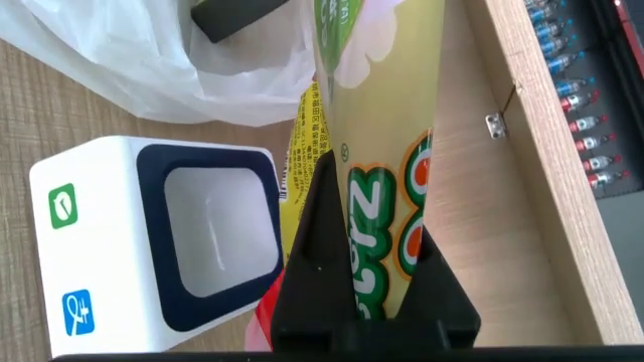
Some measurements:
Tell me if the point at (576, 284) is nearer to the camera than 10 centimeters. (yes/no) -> no
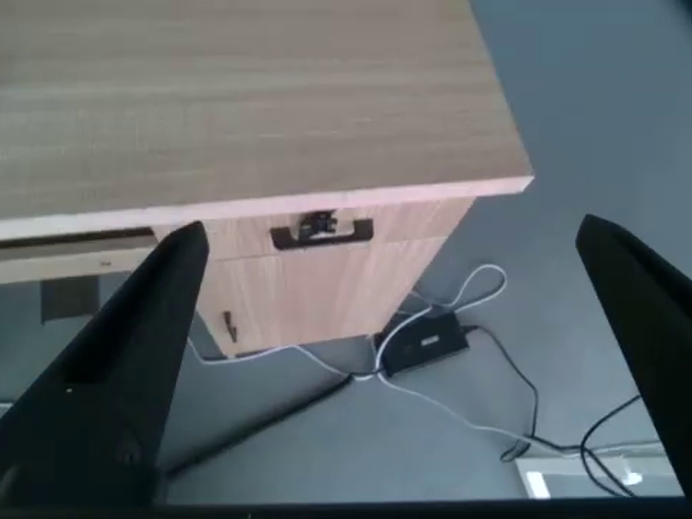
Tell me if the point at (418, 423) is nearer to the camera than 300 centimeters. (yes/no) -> yes
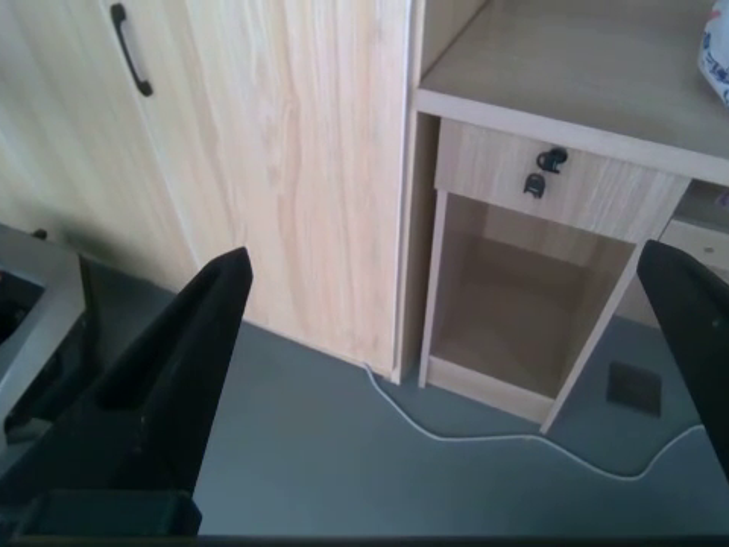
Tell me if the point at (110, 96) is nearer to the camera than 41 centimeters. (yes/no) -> no
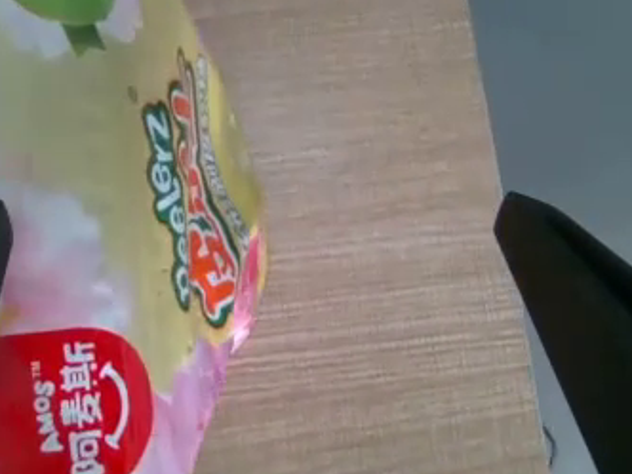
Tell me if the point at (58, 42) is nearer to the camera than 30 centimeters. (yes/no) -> yes
